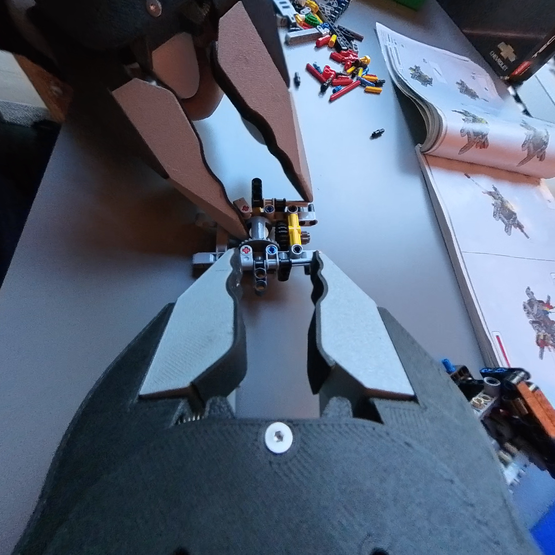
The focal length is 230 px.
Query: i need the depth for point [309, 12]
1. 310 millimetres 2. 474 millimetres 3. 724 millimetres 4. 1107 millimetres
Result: 1
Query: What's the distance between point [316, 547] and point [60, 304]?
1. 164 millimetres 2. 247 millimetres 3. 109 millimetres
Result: 1
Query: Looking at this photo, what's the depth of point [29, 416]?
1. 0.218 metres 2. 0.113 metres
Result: 2
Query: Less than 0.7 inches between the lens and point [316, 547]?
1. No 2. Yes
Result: 1
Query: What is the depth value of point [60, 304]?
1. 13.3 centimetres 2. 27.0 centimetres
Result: 1
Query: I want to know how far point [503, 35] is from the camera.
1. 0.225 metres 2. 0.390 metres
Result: 2
